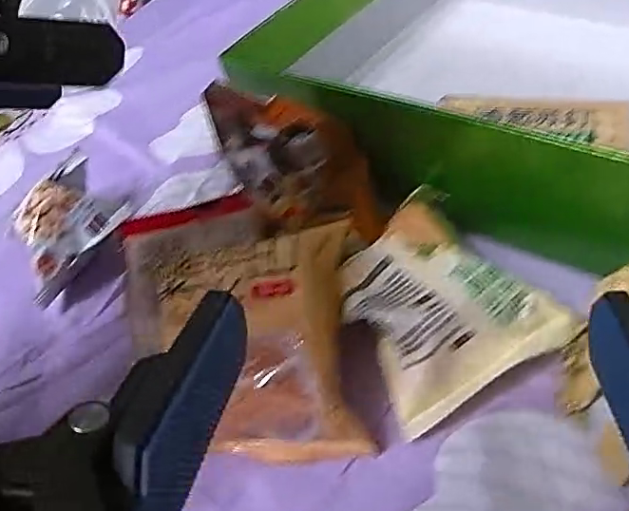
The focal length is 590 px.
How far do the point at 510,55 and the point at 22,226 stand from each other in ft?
1.033

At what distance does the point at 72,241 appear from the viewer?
30.2 cm

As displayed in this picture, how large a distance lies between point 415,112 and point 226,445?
150mm

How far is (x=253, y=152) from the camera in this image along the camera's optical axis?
0.235 meters

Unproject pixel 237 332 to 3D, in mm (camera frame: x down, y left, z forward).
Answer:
(16, 16, 117)

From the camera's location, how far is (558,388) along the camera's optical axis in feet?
0.649

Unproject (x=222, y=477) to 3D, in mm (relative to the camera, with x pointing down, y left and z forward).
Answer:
(88, 38, 217)

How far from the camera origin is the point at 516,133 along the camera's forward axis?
0.191 meters

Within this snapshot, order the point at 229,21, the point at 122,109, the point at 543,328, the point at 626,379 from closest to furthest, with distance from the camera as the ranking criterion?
1. the point at 626,379
2. the point at 543,328
3. the point at 122,109
4. the point at 229,21

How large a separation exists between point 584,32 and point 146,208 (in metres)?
0.301

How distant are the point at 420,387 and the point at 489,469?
0.128 ft

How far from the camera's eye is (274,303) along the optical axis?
212 mm

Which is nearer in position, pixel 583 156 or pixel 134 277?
pixel 583 156

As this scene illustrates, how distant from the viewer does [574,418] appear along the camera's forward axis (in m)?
0.187

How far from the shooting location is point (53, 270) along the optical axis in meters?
0.296

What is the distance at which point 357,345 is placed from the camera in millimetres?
242

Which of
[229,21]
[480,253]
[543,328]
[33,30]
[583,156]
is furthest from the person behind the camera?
[229,21]

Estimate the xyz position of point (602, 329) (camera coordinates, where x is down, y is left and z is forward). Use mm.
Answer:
(16, -54, 102)

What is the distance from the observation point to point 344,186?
25.5 cm

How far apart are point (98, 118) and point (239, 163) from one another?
0.809 ft

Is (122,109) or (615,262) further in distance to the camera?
(122,109)

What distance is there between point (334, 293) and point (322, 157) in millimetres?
53

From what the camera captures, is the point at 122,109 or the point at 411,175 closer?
the point at 411,175
